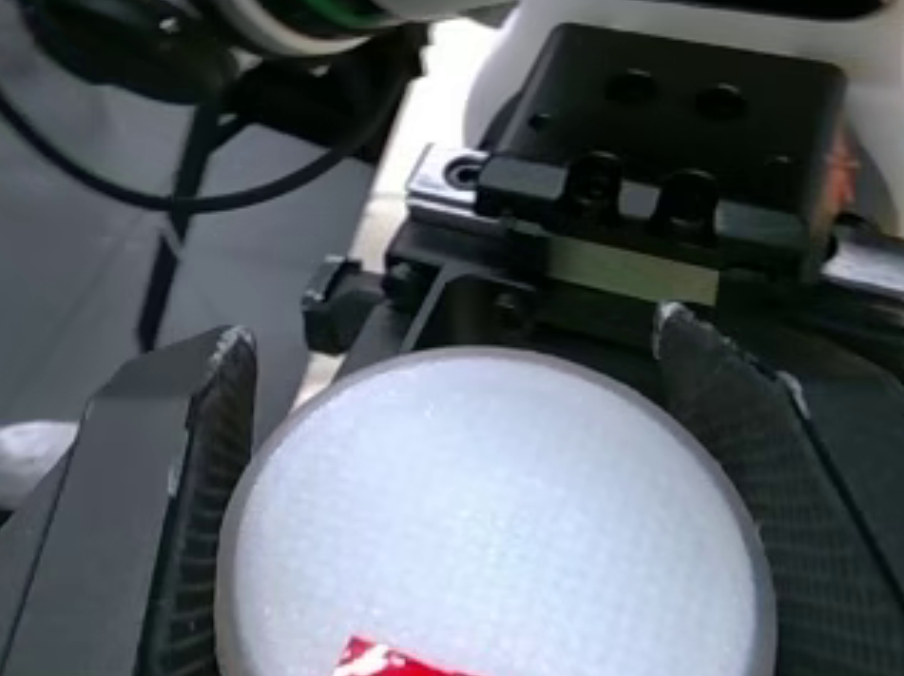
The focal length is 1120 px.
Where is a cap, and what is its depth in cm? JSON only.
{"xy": [494, 583], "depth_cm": 7.4}
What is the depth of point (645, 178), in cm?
12.8
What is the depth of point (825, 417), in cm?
7.5
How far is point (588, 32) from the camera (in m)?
0.14
